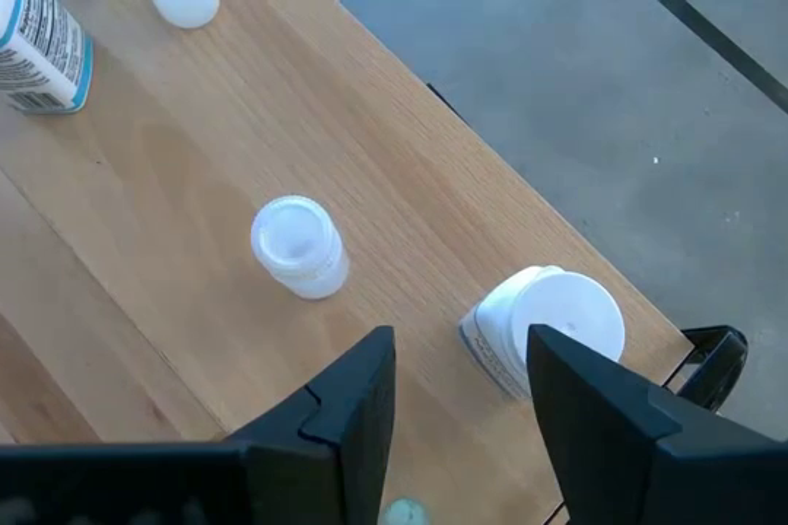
**If the column index for the small white-capped bottle at (299, 253) were accidentally copied from the white bottle at (21, 44), would it be too large or too small, with columns numbered left to right?
[a] too small
[b] too large**
[a] too small

**To touch the small white-capped bottle at (299, 253) and then the white bottle at (21, 44), should the gripper travel to the right or left?
[a] left
[b] right**
[a] left

**With image rows numbered from the top starting at zero, is the row number of the small white-capped bottle at (299, 253) larger than that of the white bottle at (21, 44)?
[a] yes
[b] no**
[a] yes

